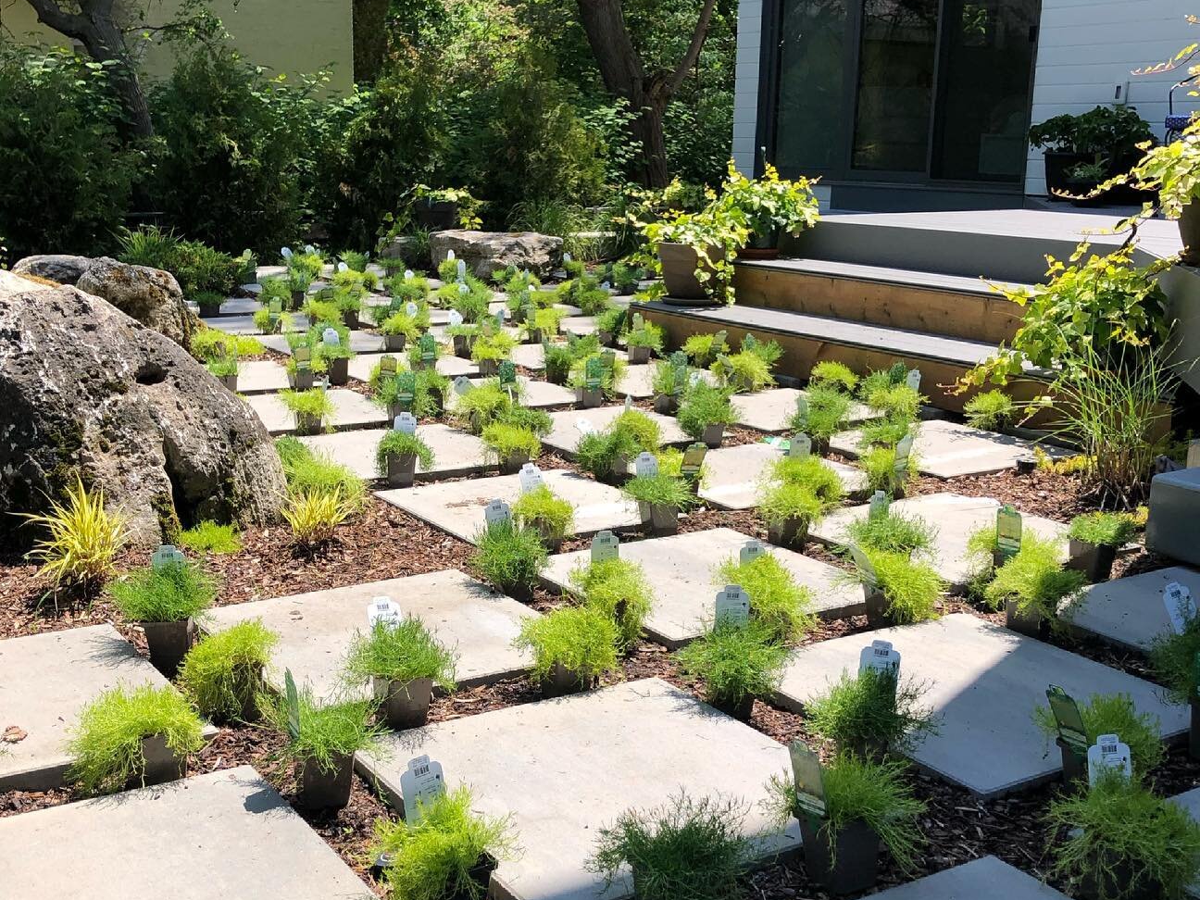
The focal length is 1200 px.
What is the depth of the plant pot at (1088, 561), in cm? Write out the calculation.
Opposite edges: (1067, 560), (1114, 560)
Actual size ≈ 12.8 cm
Size in the image = 1114 - 1067 = 47 px
Depth = focal length × actual size / size in the image = 1200 × 12.8 / 47 = 326.8 cm
